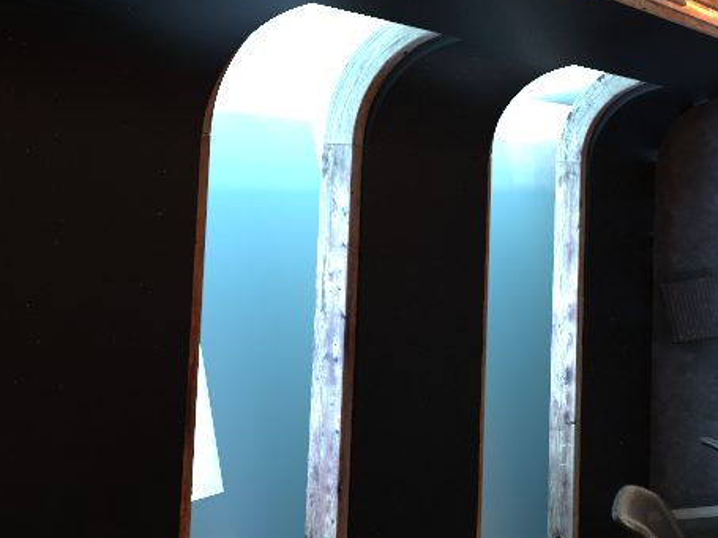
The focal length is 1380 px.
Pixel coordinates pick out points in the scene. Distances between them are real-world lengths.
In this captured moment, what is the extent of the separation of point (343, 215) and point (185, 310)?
147 centimetres

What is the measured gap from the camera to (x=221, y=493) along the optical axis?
24.9ft

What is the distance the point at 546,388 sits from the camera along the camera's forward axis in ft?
38.3

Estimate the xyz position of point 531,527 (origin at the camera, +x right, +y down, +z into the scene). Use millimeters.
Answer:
(1232, 1841, 10879)

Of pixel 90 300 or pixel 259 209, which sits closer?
pixel 90 300

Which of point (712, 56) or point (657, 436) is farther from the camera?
point (657, 436)

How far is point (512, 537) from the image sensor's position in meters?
10.6

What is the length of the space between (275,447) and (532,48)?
2667 millimetres

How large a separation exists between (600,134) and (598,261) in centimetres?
92

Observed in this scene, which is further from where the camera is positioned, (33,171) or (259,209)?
(259,209)

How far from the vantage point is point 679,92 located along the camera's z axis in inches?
404

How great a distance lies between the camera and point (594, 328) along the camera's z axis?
10.3 metres

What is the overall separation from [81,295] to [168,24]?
1.08 metres

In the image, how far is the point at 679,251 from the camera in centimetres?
1136

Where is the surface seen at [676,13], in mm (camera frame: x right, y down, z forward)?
(1537, -1235, 6778)

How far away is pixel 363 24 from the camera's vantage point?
27.8ft

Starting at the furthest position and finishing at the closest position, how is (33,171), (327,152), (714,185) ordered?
1. (714,185)
2. (327,152)
3. (33,171)

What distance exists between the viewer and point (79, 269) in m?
5.24

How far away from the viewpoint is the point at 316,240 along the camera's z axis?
8947mm

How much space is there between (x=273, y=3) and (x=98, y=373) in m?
1.59

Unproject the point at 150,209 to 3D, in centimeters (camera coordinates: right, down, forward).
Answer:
(-84, -23, 559)

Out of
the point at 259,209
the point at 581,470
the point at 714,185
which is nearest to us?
the point at 259,209

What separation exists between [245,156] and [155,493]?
3023mm
